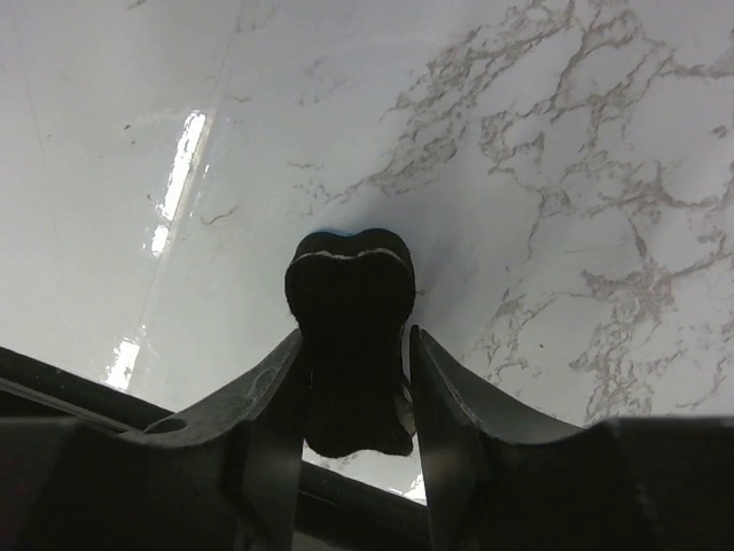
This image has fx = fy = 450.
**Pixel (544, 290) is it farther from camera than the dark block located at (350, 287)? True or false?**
True

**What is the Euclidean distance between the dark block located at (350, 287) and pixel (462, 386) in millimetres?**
~46 mm

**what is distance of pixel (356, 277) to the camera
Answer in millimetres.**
~127 mm

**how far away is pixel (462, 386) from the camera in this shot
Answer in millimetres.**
~95 mm

